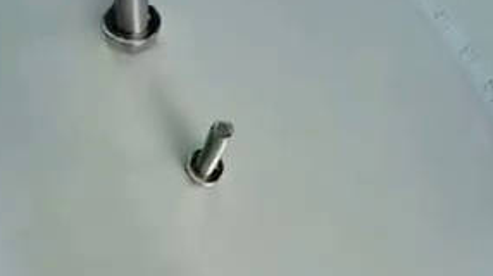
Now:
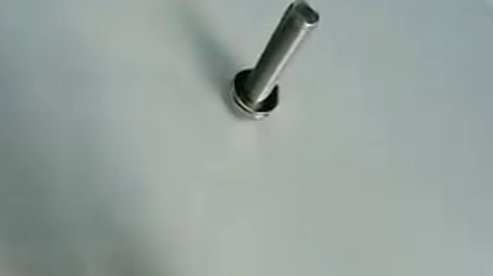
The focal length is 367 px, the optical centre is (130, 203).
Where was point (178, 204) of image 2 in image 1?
[145, 251]
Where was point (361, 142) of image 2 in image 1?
[295, 199]
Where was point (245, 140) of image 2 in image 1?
[198, 203]
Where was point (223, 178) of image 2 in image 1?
[179, 232]
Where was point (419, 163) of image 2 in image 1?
[351, 212]
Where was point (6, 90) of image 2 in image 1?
[21, 162]
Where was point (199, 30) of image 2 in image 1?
[167, 112]
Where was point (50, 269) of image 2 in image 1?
out of view
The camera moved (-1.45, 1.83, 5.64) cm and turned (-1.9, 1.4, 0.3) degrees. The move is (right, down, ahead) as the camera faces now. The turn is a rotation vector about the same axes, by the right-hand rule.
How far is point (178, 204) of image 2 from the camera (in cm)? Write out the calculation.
In image 1: (145, 251)
Lens distortion: small
Without the rotation = (145, 251) rotated by (1.9, -1.4, -0.3) degrees = (136, 239)
Shift in x = 136 - 178 = -42 px
Pixels from centre = 136 - 130 = 6 px
Depth = (focal length * move right - pixels from centre * move ahead) / shift = (367 * (-1.45) - 6 * 5.64) / (-42) = (-532.15 - 33.84) / (-42) = -565.99 / (-42) = 13.5 cm
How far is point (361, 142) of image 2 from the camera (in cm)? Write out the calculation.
In image 1: (295, 199)
Lens distortion: too large to triangulate
Depth ~ 14.0 cm
